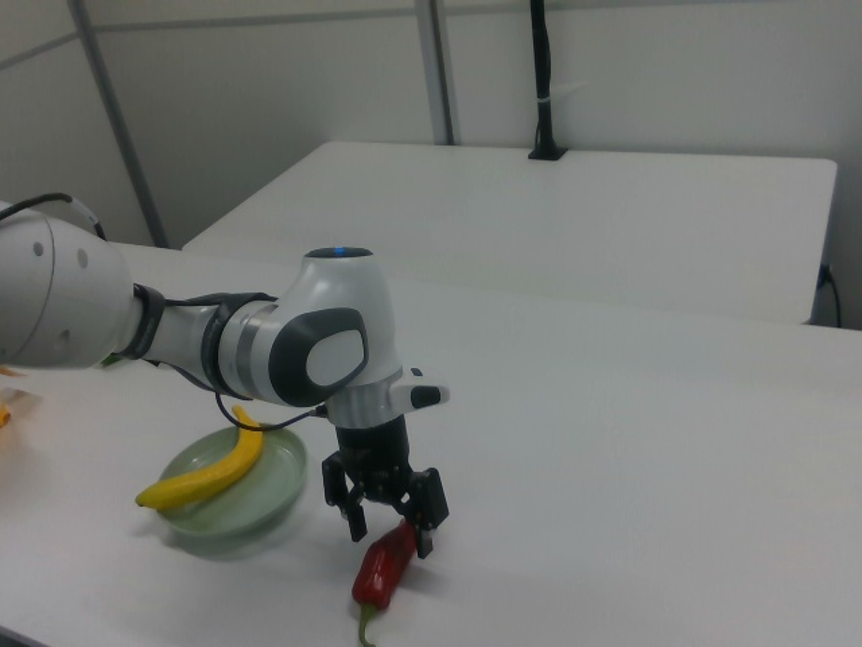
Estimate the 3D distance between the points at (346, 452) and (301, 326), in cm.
18.4
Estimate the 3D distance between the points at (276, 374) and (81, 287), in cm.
20.7
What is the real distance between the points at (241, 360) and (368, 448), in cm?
17.5
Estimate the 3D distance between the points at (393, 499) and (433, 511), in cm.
4.5
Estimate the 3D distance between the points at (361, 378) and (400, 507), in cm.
15.7
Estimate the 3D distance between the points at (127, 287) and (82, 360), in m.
0.060
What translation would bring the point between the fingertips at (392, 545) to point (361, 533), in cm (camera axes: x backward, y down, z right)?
-2.1, -0.8, -3.7
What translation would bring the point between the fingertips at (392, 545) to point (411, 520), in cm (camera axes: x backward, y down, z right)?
4.9, -3.9, 2.2
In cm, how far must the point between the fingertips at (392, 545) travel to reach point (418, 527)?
6.7
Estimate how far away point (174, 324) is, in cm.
75.6
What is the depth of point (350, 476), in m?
0.900
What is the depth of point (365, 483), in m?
0.884
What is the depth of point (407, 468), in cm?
86.9
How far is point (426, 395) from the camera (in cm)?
84.1
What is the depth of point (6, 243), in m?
0.516
